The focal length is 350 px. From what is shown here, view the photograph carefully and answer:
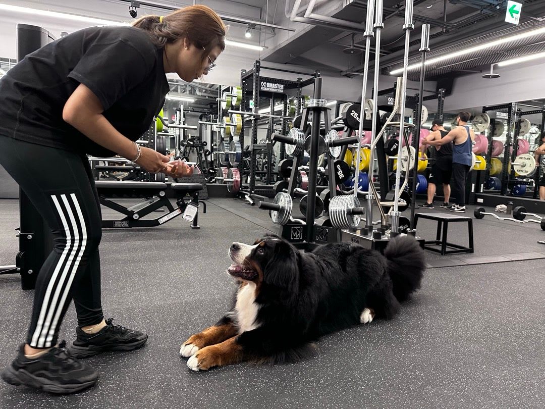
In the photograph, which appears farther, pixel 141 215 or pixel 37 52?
pixel 141 215

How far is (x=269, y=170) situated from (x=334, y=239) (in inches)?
171

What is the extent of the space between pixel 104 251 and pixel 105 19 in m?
6.49

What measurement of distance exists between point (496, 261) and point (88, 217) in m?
3.15

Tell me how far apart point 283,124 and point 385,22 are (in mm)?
3221

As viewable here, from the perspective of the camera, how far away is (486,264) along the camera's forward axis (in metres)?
2.89

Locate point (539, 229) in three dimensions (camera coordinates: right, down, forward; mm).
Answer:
(3668, 343, 4754)

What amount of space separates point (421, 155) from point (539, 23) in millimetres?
2809

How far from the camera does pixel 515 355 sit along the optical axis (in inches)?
57.1

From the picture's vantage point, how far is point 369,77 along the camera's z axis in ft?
32.4

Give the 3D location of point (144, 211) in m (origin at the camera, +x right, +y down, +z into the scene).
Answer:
(-1.35, 0.07, 3.63)

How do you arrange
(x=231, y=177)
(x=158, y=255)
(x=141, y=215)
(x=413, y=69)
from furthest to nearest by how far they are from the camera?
(x=413, y=69)
(x=231, y=177)
(x=141, y=215)
(x=158, y=255)

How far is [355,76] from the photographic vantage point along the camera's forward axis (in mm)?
10367

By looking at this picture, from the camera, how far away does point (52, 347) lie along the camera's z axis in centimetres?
108

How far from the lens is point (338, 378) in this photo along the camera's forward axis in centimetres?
124

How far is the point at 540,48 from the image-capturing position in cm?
673

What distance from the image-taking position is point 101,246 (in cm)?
298

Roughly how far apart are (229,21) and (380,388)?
791cm

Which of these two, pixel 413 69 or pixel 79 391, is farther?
pixel 413 69

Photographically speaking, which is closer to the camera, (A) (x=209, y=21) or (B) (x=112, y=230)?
(A) (x=209, y=21)

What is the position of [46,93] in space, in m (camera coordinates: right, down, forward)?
(-0.65, -0.32, 0.99)

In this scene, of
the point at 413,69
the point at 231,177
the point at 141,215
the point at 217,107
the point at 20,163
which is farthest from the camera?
the point at 217,107

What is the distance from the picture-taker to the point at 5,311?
163cm
